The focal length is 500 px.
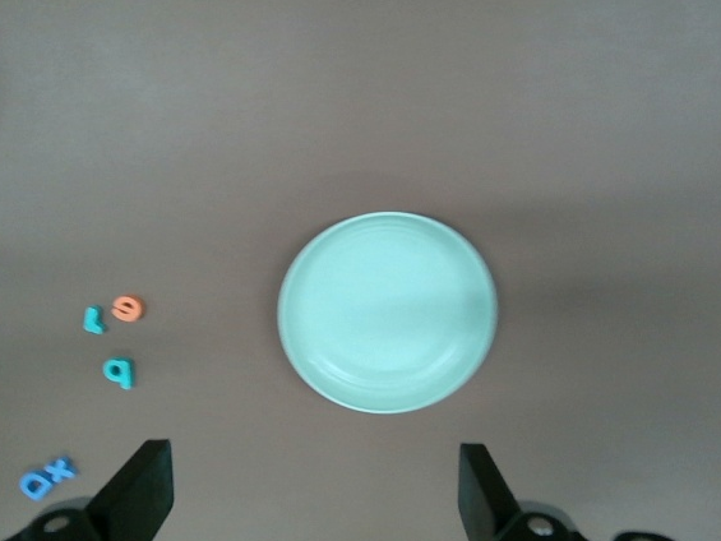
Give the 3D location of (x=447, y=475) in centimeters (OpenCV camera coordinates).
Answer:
(9.4, 22.3, 53.4)

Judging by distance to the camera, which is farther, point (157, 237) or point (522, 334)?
point (522, 334)

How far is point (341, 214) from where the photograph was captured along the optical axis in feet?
1.492

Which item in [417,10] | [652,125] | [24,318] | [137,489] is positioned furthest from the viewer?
[24,318]

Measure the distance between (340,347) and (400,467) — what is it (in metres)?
0.158

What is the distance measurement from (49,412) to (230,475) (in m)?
0.201

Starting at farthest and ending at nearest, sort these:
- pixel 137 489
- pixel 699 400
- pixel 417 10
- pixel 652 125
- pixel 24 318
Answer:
pixel 699 400
pixel 24 318
pixel 652 125
pixel 417 10
pixel 137 489

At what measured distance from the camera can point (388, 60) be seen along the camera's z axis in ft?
1.374

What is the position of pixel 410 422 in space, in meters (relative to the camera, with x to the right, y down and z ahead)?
(0.052, 0.160, 0.516)

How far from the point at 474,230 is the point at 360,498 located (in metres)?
0.319

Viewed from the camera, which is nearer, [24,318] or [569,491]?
[24,318]

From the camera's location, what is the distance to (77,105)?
42.5 cm

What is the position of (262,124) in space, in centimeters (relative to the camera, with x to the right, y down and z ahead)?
(-8.6, -12.8, 43.1)

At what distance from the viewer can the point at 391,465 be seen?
0.530 m

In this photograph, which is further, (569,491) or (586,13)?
(569,491)

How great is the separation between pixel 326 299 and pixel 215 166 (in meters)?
0.158

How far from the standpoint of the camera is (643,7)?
16.16 inches

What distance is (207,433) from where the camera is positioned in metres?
0.517

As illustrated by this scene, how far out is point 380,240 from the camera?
457 millimetres

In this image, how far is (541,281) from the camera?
0.475 metres

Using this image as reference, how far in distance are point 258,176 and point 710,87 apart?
401 millimetres

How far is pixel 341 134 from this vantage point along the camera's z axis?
435 millimetres

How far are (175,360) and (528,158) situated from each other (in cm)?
39.0
